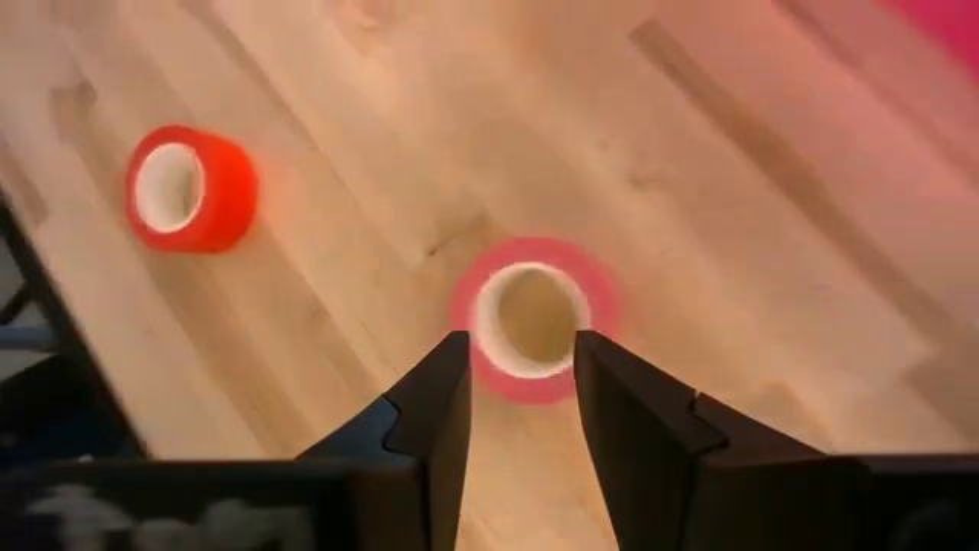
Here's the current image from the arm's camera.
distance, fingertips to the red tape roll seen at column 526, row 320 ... 92 mm
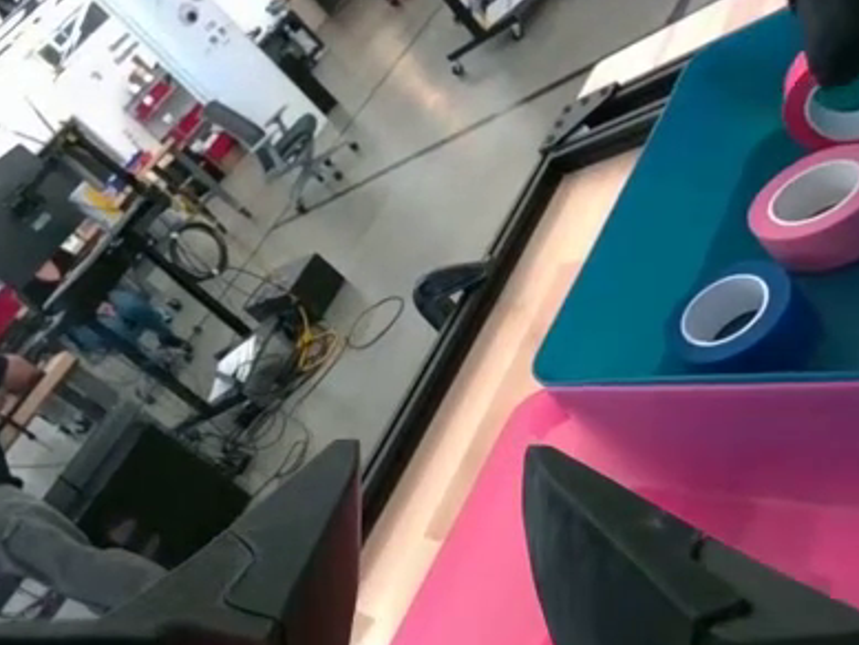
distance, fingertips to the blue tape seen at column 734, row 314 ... 281 mm
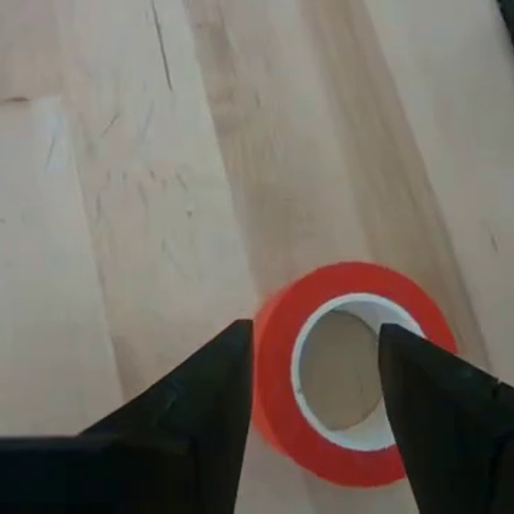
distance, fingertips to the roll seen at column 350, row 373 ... 48 mm
